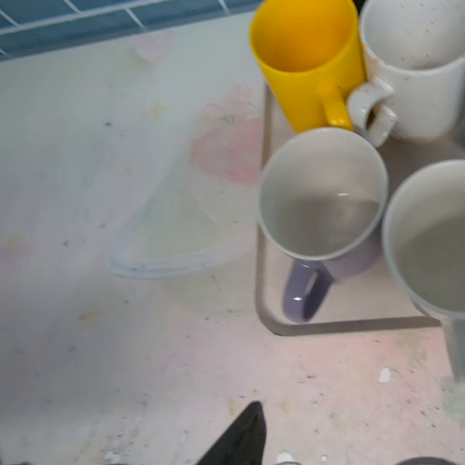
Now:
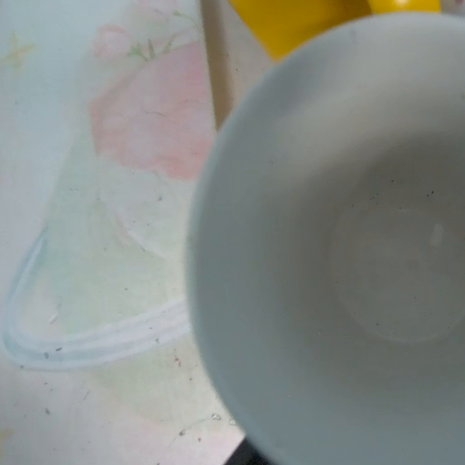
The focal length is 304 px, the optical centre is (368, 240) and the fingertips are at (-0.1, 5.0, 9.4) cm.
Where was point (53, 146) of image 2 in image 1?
[167, 158]
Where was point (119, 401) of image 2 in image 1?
[173, 298]
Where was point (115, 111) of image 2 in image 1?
[206, 145]
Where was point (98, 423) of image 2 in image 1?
[157, 310]
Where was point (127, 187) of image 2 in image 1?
[204, 183]
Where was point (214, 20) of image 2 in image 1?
[269, 111]
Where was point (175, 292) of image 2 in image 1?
[221, 240]
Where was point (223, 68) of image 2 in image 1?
[269, 133]
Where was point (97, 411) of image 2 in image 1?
[158, 303]
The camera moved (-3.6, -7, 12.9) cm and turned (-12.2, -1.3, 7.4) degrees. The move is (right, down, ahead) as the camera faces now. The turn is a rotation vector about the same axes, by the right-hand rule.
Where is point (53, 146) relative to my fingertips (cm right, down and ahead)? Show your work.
In image 1: (167, 158)
Lens distortion: small
Corrected for the turn = (167, 158) rotated by (12.2, 1.3, -7.4) degrees = (149, 114)
Shift in x = 149 − 53 = 96 px
Pixels from centre = 149 − 368 = -219 px
Depth = (focal length × move right − pixels from centre × move ahead) ÷ shift = (304 × (-3.6) − (-219) × 12.9) ÷ 96 = (-1094.4 − (-2825.1)) ÷ 96 = 1730.7 ÷ 96 = 18.0 cm
Right of the camera ≈ -18.7 cm
Down from the camera ≈ -5.3 cm
From the fingertips = (right, down, depth) − fingertips = (-18.7, -5.3, 18.0) − (-0.1, 5.0, 9.4) = (-18.6, -10.3, 8.6) cm
Would the fingertips close on that exact spot? no
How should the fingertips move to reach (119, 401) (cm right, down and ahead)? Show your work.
In image 1: (173, 298)
Lens distortion: small
Corrected for the turn = (173, 298) rotated by (12.2, 1.3, -7.4) degrees = (192, 256)
Shift in y = 256 − 401 = -145 px
Pixels from centre = 256 − 240 = 16 px
Depth = (focal length × move down − pixels from centre × move ahead) ÷ shift = (304 × (-7) − 16 × 12.9) ÷ (-145) = (-2128 − 206.4) ÷ (-145) = -2334.4 ÷ (-145) = 16.1 cm
Right of the camera ≈ -13.3 cm
Down from the camera ≈ 8.0 cm
From the fingertips = (right, down, depth) − fingertips = (-13.3, 8.0, 16.1) − (-0.1, 5.0, 9.4) = (-13.2, 3.0, 6.7) cm
Would the fingertips close on that exact spot? no
